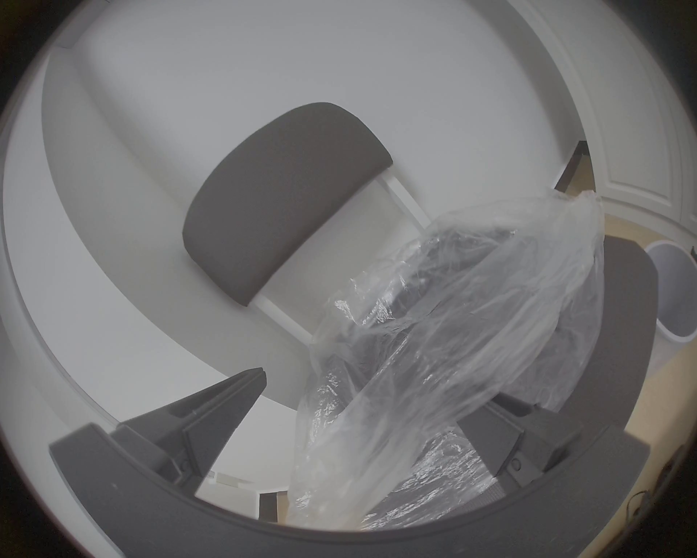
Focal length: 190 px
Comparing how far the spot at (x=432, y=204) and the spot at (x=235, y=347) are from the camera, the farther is the spot at (x=432, y=204).
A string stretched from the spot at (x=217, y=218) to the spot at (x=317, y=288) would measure 280 mm.
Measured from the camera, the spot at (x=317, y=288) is 469 mm away.
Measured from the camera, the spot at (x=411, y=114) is 353 mm away.
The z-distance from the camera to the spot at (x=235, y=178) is 244 mm.
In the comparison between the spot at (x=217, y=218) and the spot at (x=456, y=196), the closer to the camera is the spot at (x=217, y=218).
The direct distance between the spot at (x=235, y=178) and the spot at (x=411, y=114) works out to 430 mm.
